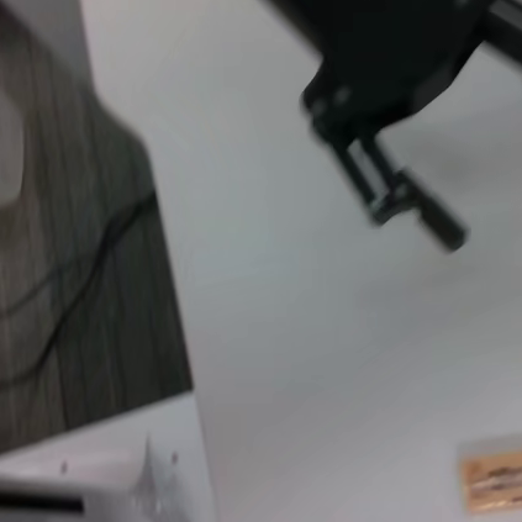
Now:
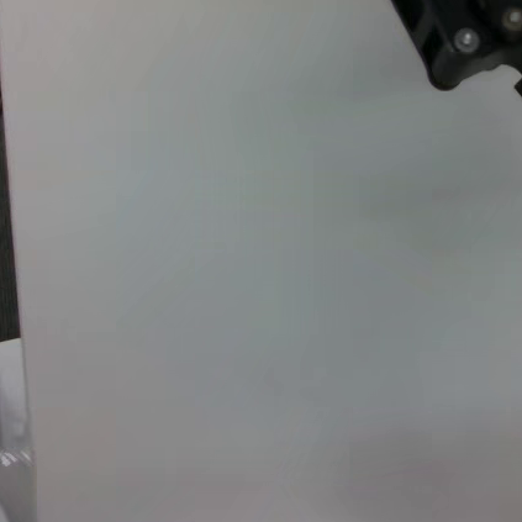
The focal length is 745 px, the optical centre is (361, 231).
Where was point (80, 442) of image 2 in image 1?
[230, 405]
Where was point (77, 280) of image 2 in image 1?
[218, 314]
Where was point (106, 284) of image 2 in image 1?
[235, 314]
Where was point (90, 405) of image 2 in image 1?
[233, 384]
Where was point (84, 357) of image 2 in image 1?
[227, 357]
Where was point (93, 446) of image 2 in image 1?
[237, 406]
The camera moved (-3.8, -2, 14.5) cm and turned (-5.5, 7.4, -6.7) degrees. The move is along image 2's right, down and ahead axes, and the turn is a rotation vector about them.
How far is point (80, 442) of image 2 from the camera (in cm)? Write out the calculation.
Match in image 1: (230, 405)
Lens distortion: small
With the camera's turn undone = (230, 405) rotated by (5.5, -7.4, 6.7) degrees = (115, 313)
Shift in y = 313 - 442 = -129 px
Pixels from centre = 313 - 231 = 82 px
Depth = (focal length * move down - pixels from centre * move ahead) / shift = (745 * (-2) - 82 * 14.5) / (-129) = (-1490 - 1189) / (-129) = -2679 / (-129) = 20.8 cm
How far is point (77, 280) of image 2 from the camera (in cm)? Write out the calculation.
Match in image 1: (218, 314)
Lens distortion: small
With the camera's turn undone = (218, 314) rotated by (5.5, -7.4, 6.7) degrees = (111, 220)
Shift in y = 220 - 280 = -60 px
Pixels from centre = 220 - 231 = -11 px
Depth = (focal length * move down - pixels from centre * move ahead) / shift = (745 * (-2) - (-11) * 14.5) / (-60) = (-1490 - (-159.5)) / (-60) = -1330.5 / (-60) = 22.2 cm
